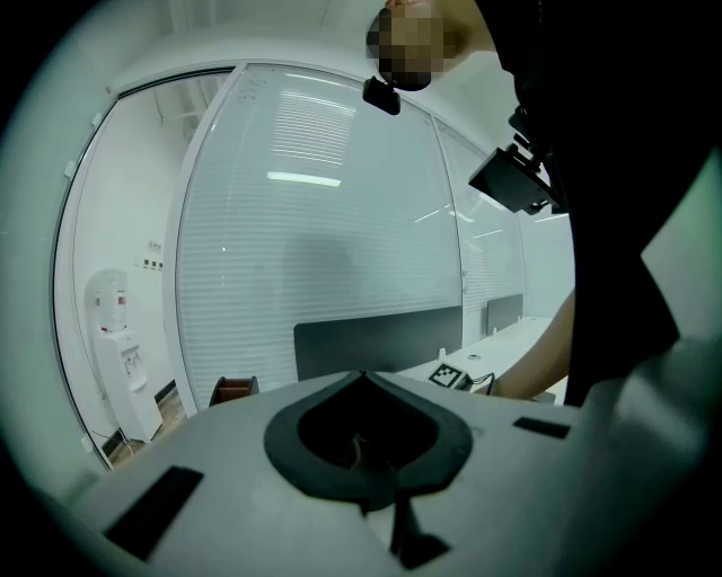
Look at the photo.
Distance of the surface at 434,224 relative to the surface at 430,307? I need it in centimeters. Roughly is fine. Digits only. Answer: 41
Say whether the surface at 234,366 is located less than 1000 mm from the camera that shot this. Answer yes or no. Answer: yes
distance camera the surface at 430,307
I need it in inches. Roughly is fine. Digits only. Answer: 29
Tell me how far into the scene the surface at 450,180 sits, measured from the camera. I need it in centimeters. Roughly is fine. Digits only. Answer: 86
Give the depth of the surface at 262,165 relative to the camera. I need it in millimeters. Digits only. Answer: 473
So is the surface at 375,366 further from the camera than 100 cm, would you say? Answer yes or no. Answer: no
